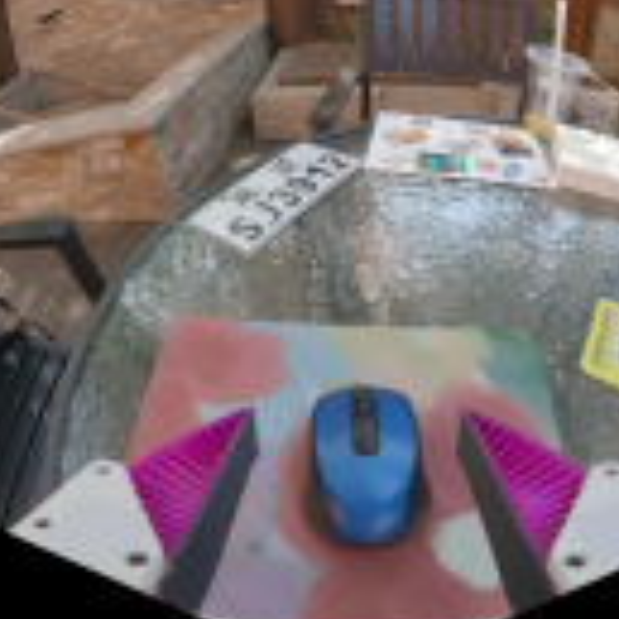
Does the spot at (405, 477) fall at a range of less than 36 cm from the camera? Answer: yes
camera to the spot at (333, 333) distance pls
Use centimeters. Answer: about 28.5 cm
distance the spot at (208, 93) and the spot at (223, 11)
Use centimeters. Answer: about 133.8 cm
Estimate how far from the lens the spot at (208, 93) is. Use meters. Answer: about 1.733 m
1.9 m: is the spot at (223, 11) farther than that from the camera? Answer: yes
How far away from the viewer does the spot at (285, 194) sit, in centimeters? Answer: about 39.9 cm
